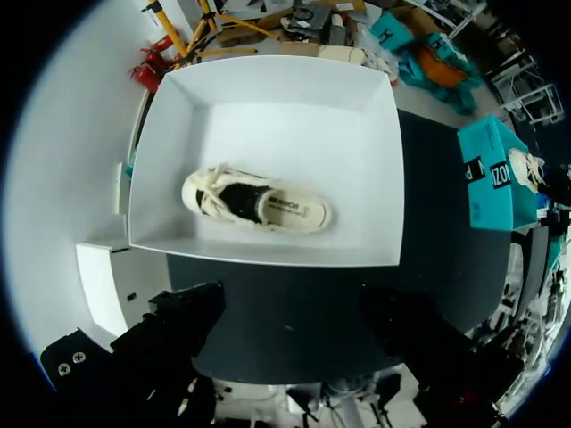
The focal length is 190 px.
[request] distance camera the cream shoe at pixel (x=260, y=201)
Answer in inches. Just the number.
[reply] 10.2
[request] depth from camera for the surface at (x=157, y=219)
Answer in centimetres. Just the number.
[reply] 26.9
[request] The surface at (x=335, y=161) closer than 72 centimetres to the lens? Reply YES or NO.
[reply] YES
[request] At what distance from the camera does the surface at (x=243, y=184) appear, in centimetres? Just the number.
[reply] 27.7
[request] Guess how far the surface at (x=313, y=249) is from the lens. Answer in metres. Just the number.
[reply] 0.327
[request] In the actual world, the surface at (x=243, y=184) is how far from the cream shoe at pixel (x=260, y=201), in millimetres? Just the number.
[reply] 45
